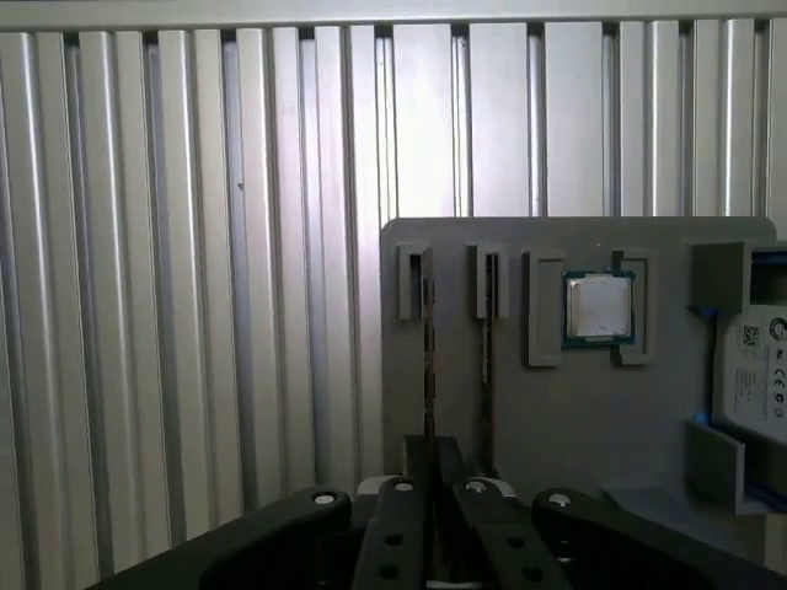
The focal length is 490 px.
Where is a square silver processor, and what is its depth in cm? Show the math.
Pixel: (597, 298)
Edge pixels: (567, 307), (631, 307)
Size in pixels = 631 − 567 = 64 px
Physical size ≈ 3.2 cm
Distance = focal length × physical size / size in pixels = 490 × 3.2 / 64 = 24.5 cm
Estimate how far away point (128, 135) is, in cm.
24.6
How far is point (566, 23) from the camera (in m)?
0.25
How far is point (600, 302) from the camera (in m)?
0.24
